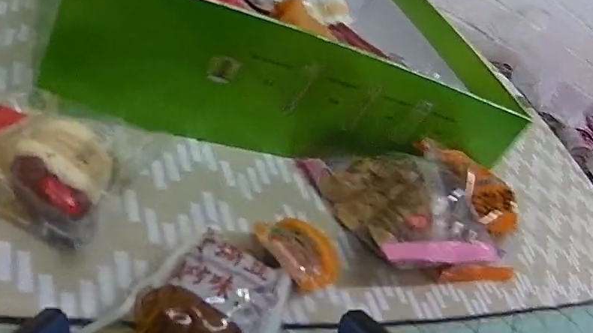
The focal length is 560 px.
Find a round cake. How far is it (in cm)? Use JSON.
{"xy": [52, 177], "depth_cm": 17.0}
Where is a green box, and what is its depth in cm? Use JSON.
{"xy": [277, 83], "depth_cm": 24.3}
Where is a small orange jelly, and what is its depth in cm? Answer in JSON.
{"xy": [299, 252], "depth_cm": 21.4}
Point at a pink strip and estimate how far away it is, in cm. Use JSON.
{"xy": [437, 253], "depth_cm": 23.1}
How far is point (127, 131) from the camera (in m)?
0.24
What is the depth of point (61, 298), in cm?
17.1
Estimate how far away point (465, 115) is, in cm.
28.5
